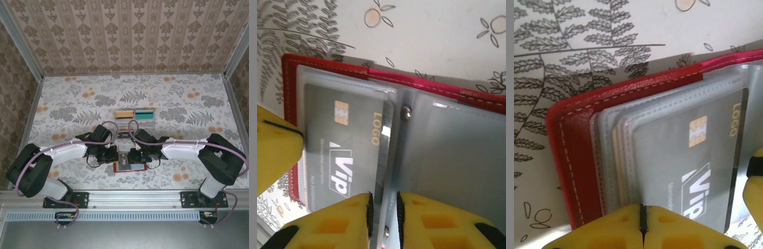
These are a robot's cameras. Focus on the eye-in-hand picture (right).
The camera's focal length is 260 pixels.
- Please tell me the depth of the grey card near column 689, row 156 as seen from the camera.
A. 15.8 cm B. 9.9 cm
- B
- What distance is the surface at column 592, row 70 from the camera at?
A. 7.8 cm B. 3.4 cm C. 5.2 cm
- A
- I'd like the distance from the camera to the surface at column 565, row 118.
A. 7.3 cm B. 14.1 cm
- A
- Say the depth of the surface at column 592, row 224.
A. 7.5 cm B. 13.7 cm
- A
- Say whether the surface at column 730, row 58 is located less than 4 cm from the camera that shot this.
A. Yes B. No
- B
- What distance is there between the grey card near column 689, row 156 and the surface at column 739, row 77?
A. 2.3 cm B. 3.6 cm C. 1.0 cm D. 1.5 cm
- B
